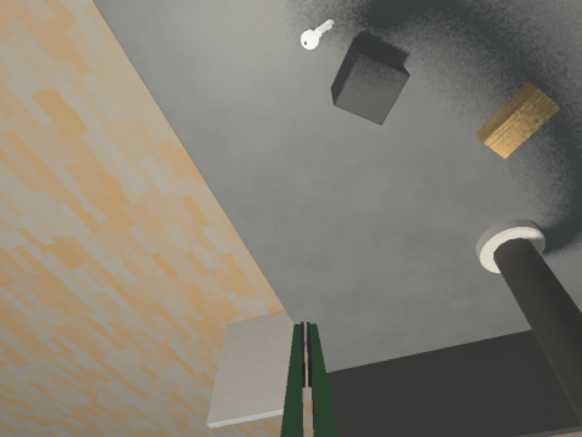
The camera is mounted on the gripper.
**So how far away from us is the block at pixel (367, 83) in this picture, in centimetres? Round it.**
~36 cm

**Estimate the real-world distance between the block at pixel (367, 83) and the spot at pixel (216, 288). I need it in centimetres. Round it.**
~166 cm

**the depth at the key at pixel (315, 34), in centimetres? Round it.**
~38 cm

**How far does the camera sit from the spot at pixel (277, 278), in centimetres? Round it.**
~60 cm

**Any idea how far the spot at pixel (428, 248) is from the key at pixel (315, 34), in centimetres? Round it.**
~34 cm

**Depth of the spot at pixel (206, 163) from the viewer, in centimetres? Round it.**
~48 cm

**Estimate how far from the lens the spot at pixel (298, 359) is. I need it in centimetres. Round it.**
~12 cm

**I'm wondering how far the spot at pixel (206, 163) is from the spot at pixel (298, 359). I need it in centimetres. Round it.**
~39 cm

